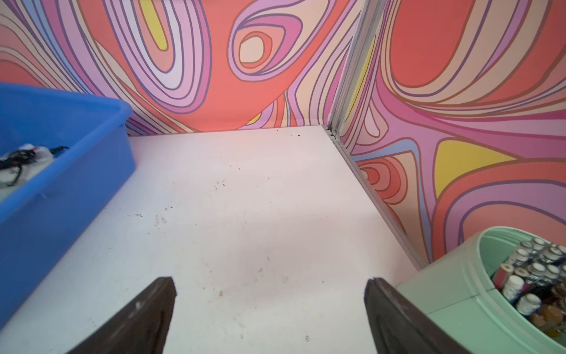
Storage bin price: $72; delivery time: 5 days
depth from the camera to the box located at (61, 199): Approximately 270 millimetres.
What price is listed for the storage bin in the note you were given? $72
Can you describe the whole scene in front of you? I see a mostly bare white work surface with some small dark marks on it, backed by walls covered in a colorful swirling pattern. A blue bin with some items inside is on the left, and a pale green rounded container holding a bunch of small cylindrical items is at the lower right. Two dark gripper fingers reach in from the bottom edge.
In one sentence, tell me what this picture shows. A white tabletop sits between a blue bin and a pale green container, with brightly patterned swirling walls behind it and two dark gripper fingers at the bottom.
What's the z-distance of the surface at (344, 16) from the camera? Approximately 462 millimetres.
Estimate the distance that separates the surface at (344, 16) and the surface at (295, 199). Approximately 416 millimetres.
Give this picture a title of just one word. Workspace
